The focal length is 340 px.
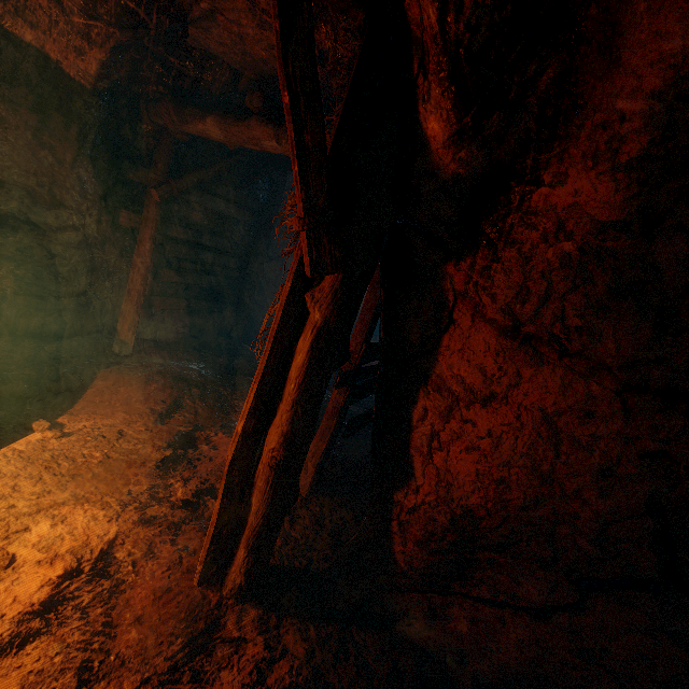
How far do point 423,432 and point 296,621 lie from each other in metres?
1.95

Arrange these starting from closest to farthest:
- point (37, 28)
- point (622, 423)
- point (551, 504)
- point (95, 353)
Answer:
1. point (622, 423)
2. point (551, 504)
3. point (37, 28)
4. point (95, 353)

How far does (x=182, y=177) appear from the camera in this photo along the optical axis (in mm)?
5492

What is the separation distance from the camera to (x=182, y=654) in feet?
7.61

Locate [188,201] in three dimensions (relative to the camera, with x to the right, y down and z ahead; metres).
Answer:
(-2.91, -2.66, 6.43)

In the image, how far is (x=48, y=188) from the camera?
462 cm

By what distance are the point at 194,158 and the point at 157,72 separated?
165 cm

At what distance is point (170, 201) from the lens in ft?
20.3

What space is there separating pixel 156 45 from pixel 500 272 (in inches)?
200

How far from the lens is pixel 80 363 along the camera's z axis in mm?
5289

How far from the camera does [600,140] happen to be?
5.00 ft

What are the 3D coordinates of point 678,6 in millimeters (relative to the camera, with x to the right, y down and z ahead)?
(1136, -1147, 1171)

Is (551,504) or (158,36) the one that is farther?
(158,36)

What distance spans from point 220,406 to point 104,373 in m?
1.72

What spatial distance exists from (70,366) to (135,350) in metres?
1.24

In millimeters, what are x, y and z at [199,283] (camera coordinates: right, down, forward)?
(-2941, -1235, 6996)

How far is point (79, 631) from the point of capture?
2.23 metres

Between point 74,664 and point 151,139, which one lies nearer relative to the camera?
point 74,664

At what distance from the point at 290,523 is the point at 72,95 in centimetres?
566

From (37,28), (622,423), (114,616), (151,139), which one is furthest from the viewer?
(151,139)

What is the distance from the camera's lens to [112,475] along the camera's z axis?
3562 mm

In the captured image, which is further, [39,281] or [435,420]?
[39,281]

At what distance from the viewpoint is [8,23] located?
12.1 ft
